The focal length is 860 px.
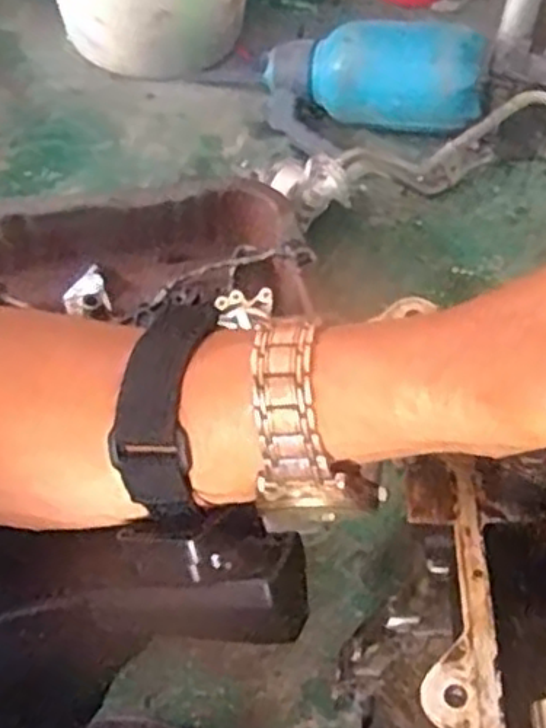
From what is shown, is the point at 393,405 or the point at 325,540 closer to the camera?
the point at 393,405

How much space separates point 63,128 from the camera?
1.109 metres

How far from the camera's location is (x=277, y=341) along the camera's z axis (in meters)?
0.248

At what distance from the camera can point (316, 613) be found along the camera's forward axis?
753 millimetres

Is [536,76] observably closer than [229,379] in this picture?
No

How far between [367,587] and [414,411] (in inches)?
22.47

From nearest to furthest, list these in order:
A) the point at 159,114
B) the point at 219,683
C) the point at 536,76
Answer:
the point at 219,683
the point at 536,76
the point at 159,114

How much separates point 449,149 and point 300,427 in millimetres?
864

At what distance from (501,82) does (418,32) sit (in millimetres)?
118

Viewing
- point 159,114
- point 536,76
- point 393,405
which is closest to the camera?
point 393,405

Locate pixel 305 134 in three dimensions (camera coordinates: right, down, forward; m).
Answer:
(0.042, -0.291, 1.088)

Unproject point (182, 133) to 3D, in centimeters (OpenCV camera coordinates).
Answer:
(-11.4, -29.8, 111.8)

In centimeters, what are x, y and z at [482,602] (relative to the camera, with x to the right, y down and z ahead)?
(6.2, 7.0, 24.8)

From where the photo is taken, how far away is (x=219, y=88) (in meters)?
1.136

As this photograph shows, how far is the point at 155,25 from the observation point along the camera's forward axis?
1.103 m

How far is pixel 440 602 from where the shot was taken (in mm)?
750

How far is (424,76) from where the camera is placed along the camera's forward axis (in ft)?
3.391

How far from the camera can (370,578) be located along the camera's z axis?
768 mm

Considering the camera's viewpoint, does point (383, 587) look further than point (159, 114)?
No

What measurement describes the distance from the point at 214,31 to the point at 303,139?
0.190 m

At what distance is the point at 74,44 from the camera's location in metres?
1.173

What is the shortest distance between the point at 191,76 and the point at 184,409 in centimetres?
97.0

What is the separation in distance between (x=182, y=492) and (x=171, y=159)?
2.863 ft
